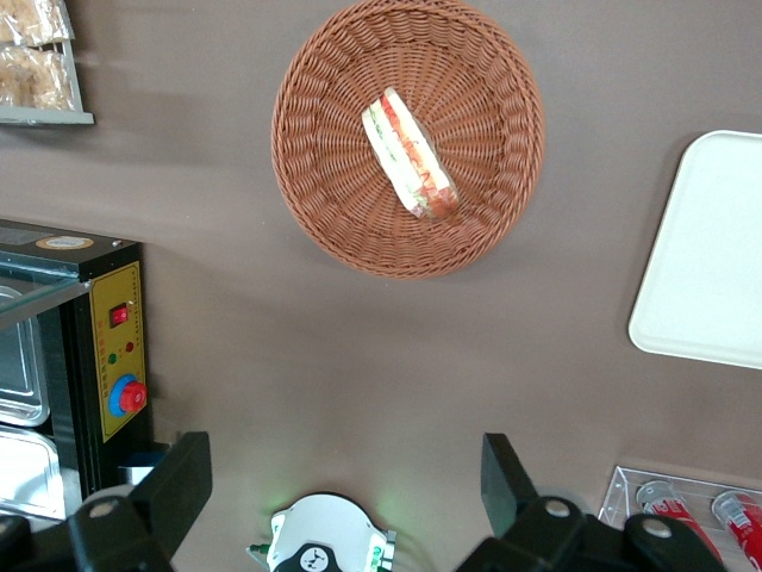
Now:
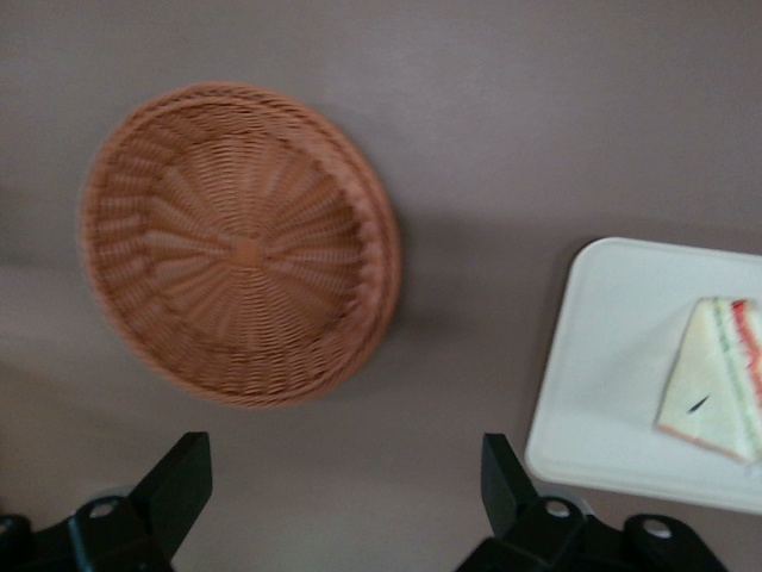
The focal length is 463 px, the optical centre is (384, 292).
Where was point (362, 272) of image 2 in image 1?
[502, 162]
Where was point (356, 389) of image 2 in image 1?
[483, 271]
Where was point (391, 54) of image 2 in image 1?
out of view
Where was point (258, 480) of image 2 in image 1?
[388, 357]
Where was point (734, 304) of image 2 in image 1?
out of view
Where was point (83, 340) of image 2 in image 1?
[247, 231]
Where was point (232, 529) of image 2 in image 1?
[361, 403]
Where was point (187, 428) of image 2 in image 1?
[330, 310]
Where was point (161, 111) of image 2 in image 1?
[353, 17]
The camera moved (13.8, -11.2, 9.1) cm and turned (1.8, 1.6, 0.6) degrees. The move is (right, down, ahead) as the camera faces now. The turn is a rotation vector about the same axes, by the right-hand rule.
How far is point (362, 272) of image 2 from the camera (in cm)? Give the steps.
Match in image 1: (502, 162)
Lens distortion: small
Corrected for the turn = (502, 162) rotated by (-1.8, -1.6, -0.6) degrees = (486, 177)
Shift in x = 486 - 362 = 124 px
Pixels from centre = 486 - 384 = 102 px
Depth = (focal length * move right - pixels from centre * move ahead) / shift = (463 * 13.8 - 102 * 9.1) / 124 = (6389.4 - 928.2) / 124 = 5461.2 / 124 = 44.0 cm
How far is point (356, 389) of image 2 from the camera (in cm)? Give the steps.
Match in image 1: (483, 271)
Lens distortion: small
Corrected for the turn = (483, 271) rotated by (-1.8, -1.6, -0.6) degrees = (469, 285)
Shift in x = 469 - 356 = 113 px
Pixels from centre = 469 - 384 = 85 px
Depth = (focal length * move right - pixels from centre * move ahead) / shift = (463 * 13.8 - 85 * 9.1) / 113 = (6389.4 - 773.5) / 113 = 5615.9 / 113 = 49.7 cm
